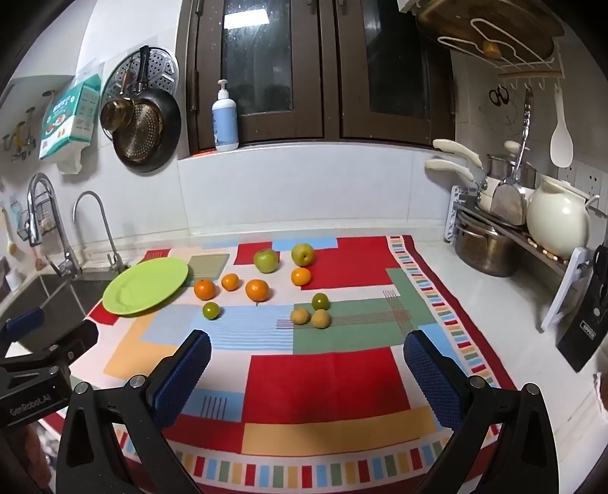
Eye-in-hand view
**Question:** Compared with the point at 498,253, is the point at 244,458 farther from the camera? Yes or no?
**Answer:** No

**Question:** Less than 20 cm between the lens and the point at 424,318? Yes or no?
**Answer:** No

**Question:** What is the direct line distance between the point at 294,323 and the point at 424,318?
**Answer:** Roughly 20.7 cm.

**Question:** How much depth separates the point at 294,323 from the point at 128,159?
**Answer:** About 8.6 cm further away.

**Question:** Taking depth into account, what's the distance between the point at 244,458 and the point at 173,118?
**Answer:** Around 63.6 cm, point to point.

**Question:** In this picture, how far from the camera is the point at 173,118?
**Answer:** The depth is 40.8 cm.

